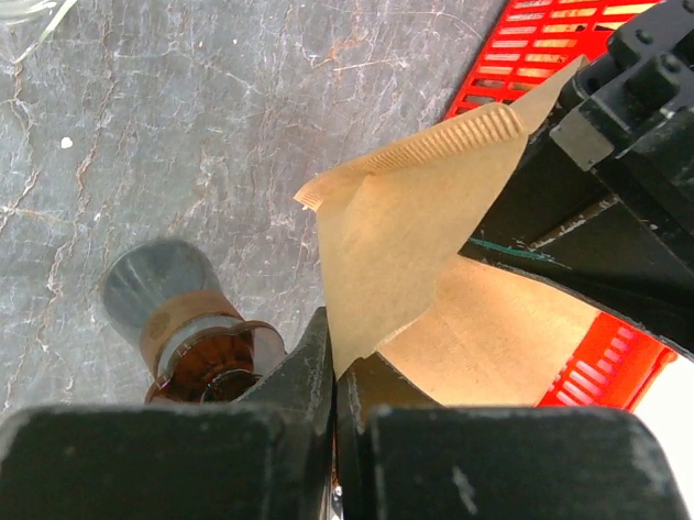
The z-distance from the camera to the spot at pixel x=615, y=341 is 57 cm.
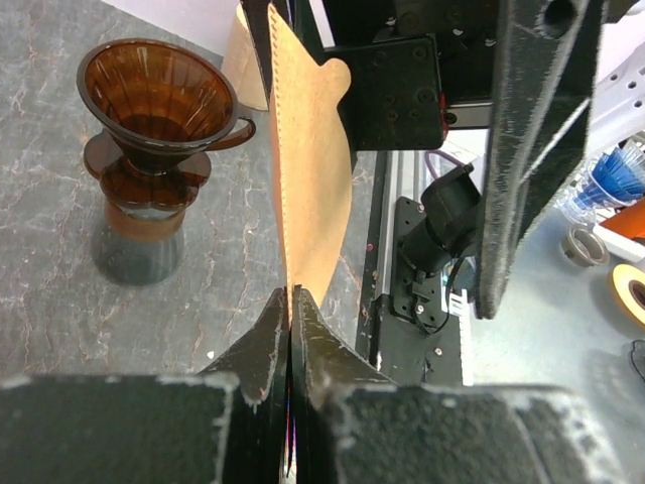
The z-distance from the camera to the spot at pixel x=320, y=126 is 15 cm.
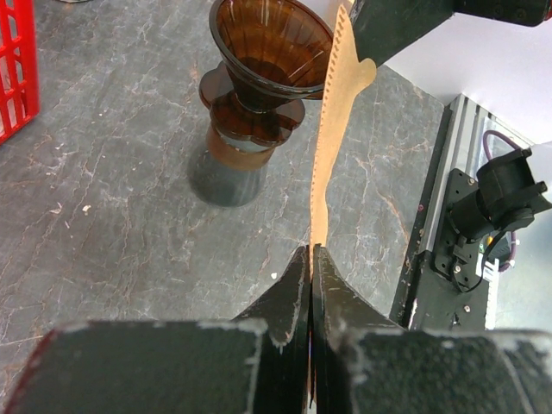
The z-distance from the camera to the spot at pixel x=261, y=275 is 42 cm.
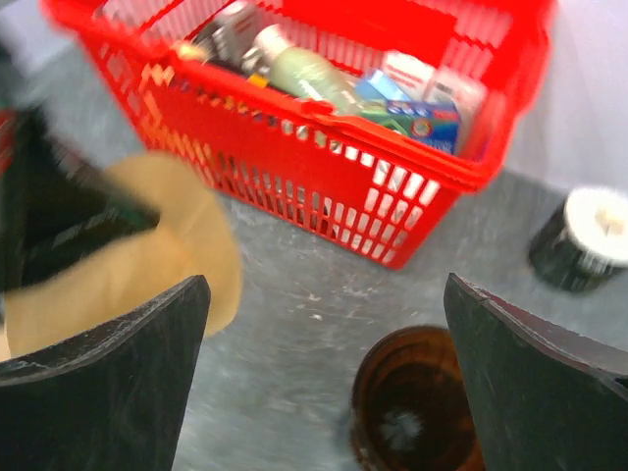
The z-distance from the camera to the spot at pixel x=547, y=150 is 60 cm.
